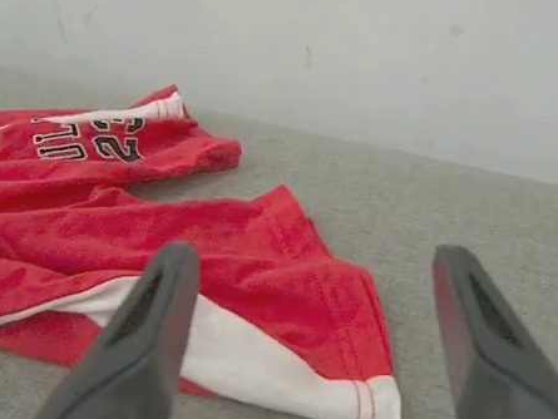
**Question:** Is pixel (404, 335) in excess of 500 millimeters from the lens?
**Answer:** No.

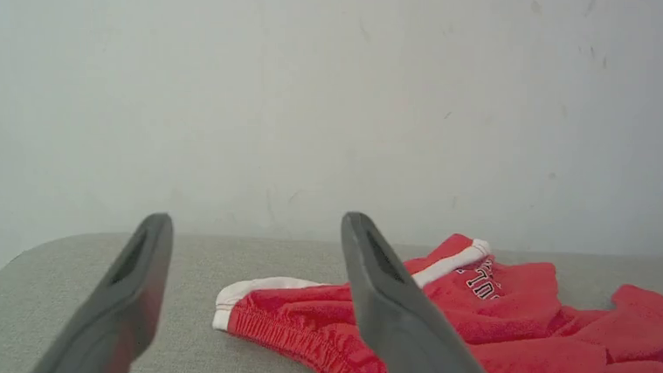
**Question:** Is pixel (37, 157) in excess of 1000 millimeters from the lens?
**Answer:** No.

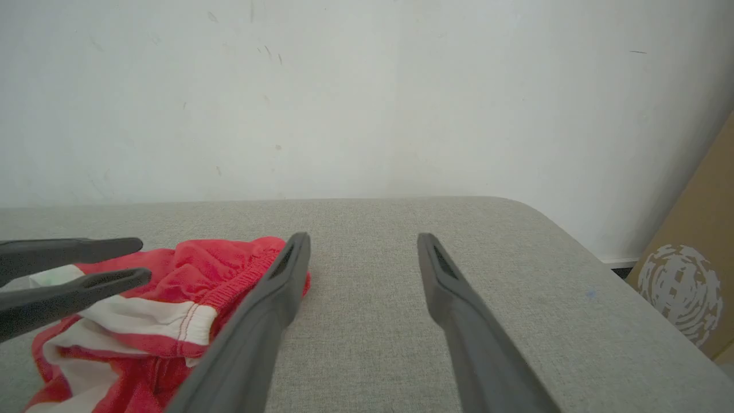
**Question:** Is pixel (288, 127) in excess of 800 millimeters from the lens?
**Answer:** No.

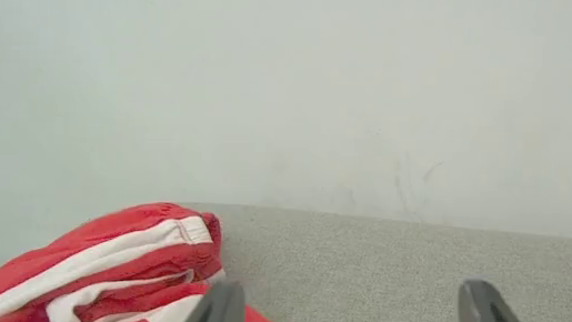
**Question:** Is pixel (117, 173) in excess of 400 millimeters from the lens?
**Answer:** Yes.

